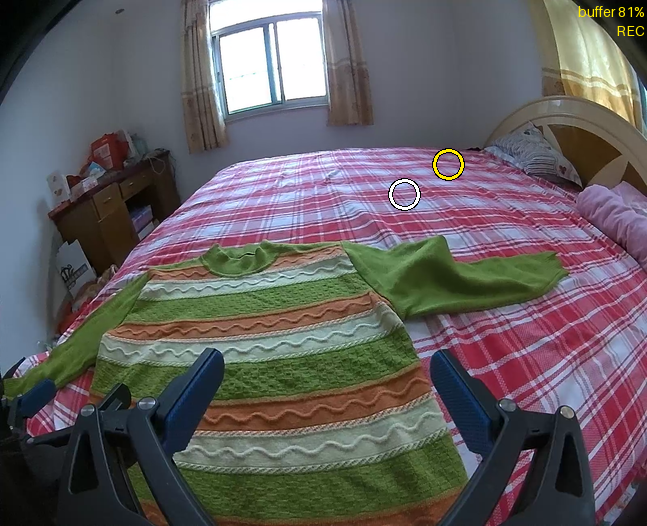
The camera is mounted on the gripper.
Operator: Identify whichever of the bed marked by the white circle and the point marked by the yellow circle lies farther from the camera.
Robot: The point marked by the yellow circle
